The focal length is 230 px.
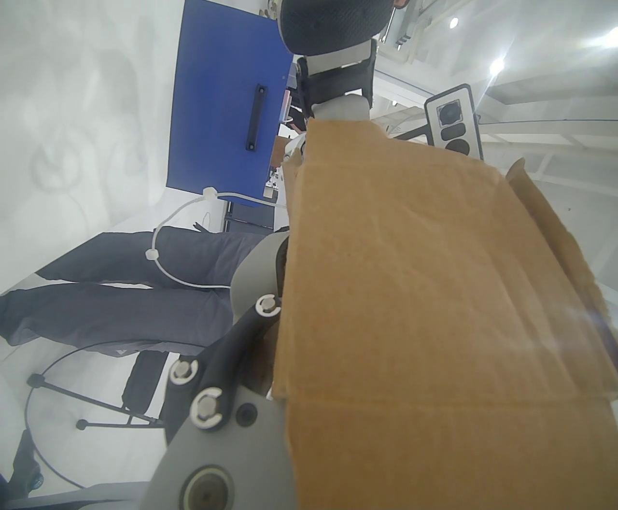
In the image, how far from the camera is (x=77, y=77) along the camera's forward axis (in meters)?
0.196

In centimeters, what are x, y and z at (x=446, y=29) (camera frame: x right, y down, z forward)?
(314.2, -485.1, 451.4)

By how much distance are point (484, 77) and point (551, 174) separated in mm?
2368

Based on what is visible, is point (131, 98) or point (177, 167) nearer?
point (131, 98)

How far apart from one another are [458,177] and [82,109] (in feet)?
1.086

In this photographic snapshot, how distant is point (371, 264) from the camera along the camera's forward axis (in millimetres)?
72

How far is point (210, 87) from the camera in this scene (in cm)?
48.7

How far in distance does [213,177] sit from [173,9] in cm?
30.8

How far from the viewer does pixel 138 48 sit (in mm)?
270

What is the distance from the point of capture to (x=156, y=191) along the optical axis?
419 mm

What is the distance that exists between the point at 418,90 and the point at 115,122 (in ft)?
22.262

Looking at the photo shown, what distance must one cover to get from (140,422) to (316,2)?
1766mm

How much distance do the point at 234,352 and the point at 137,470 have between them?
9.571 ft

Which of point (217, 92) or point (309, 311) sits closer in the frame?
point (309, 311)

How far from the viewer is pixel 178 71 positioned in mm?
469

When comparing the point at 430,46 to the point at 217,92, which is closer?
the point at 217,92

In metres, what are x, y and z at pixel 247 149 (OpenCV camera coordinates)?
(-0.124, -0.249, 0.542)

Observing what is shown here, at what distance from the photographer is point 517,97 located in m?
4.252

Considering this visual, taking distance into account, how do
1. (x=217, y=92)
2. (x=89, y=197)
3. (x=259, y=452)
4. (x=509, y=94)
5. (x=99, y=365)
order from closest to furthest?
(x=259, y=452), (x=89, y=197), (x=217, y=92), (x=99, y=365), (x=509, y=94)

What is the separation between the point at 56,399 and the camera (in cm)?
102.1

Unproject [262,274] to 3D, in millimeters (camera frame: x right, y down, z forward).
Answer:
(-17, 9, 103)

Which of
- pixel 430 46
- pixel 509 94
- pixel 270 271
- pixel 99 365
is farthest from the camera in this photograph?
pixel 430 46

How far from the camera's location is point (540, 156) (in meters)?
4.205
